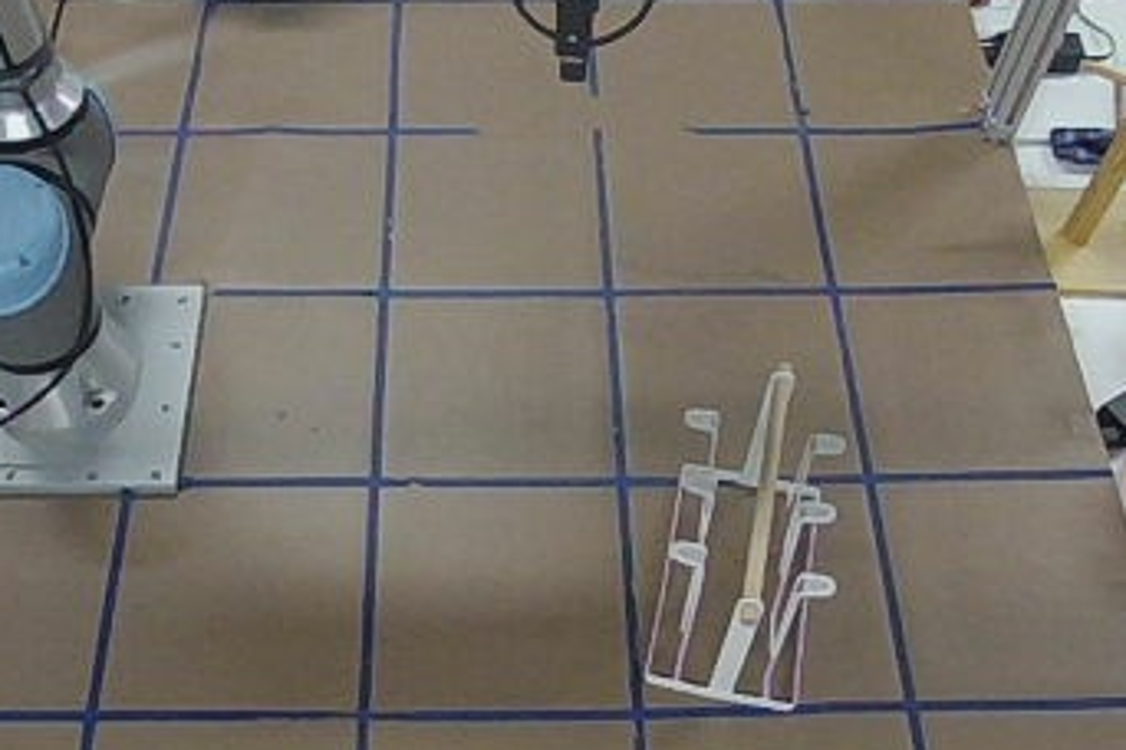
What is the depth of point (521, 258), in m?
1.32
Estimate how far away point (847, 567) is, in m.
1.13
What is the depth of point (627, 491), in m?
1.17
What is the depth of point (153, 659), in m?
1.09
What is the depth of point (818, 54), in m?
1.48
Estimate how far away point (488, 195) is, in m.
1.37
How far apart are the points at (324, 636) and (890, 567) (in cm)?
53.0
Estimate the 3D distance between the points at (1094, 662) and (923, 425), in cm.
27.9
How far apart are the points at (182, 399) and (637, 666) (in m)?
0.53
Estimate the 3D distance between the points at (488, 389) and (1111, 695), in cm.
64.3
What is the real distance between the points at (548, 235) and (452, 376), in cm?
22.1
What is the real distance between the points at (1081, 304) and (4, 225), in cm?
114.5
